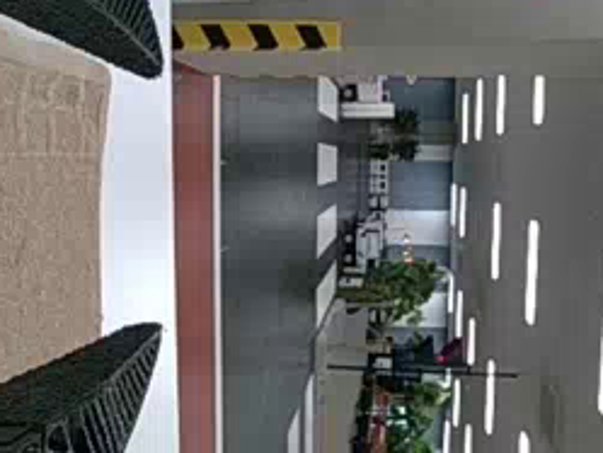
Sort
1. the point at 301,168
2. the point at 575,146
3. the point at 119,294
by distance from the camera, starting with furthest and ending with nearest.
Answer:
1. the point at 301,168
2. the point at 575,146
3. the point at 119,294

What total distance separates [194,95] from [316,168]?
12.841ft

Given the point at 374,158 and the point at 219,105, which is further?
the point at 374,158

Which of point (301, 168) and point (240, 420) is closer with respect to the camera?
point (240, 420)

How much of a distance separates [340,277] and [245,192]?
562.0cm

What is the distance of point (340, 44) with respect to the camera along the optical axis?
1.991 m

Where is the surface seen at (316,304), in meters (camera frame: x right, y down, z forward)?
(0.209, 0.996, 6.887)

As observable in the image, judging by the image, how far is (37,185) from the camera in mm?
344

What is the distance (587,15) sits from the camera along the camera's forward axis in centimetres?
176.4

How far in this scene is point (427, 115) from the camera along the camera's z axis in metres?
9.786

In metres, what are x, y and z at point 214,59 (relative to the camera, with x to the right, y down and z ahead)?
(-0.393, -0.769, 2.430)

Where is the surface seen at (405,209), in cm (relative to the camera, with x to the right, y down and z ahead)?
(204.1, -33.4, 1006.7)

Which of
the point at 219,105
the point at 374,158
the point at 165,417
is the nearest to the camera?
the point at 165,417

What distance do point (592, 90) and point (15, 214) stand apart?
4.898 metres

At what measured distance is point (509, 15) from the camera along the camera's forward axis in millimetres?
1821

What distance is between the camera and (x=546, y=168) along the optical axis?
5631mm

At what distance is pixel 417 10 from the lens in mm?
1888

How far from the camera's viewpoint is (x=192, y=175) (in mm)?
2812

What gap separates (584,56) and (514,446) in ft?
20.378

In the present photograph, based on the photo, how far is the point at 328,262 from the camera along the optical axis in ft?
25.210

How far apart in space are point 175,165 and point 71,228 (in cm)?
226.4

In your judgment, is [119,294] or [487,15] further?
[487,15]

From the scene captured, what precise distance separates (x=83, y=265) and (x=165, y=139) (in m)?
0.181
